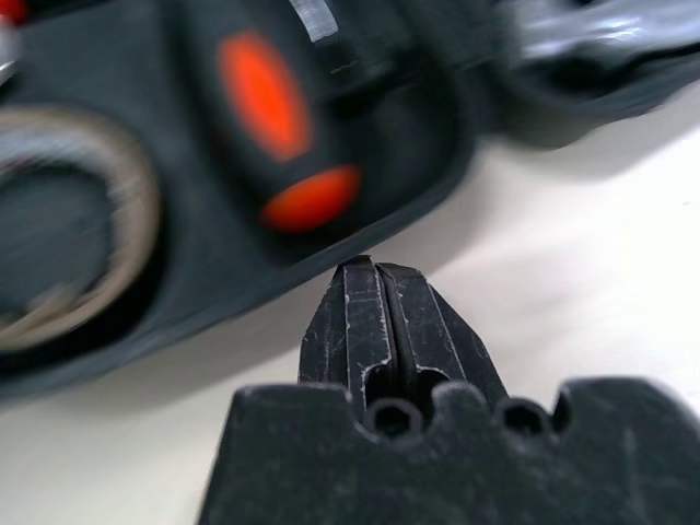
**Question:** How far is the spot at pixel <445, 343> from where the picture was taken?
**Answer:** About 2.8 in

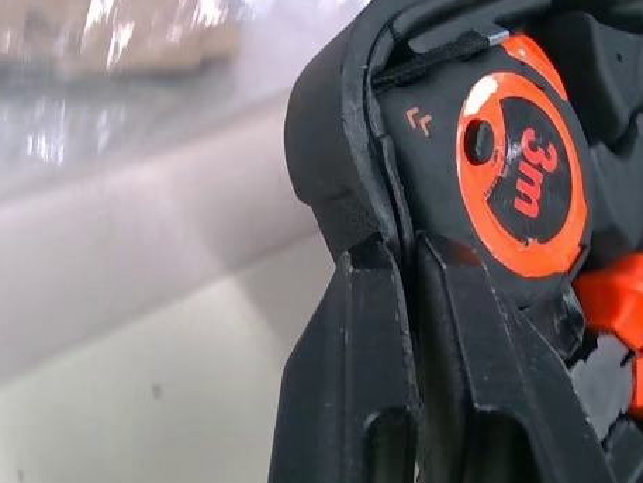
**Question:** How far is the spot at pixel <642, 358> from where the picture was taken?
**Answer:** About 5.6 in

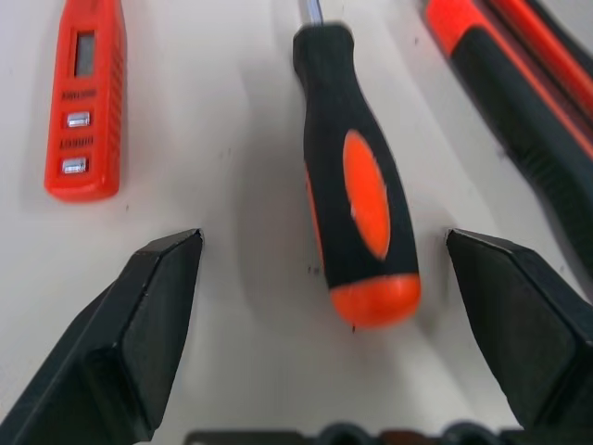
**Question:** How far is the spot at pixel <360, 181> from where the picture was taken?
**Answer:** About 3.4 in

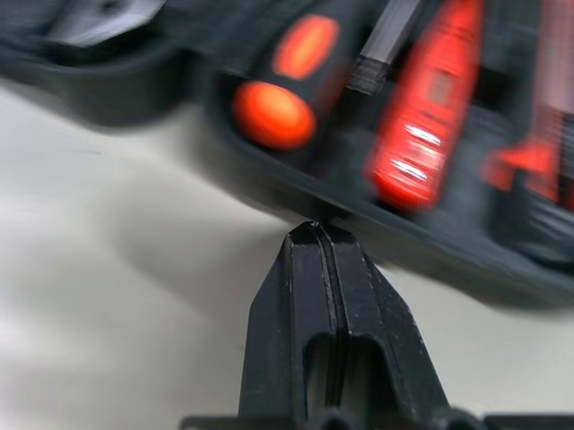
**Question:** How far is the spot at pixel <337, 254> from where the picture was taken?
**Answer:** About 3.0 in

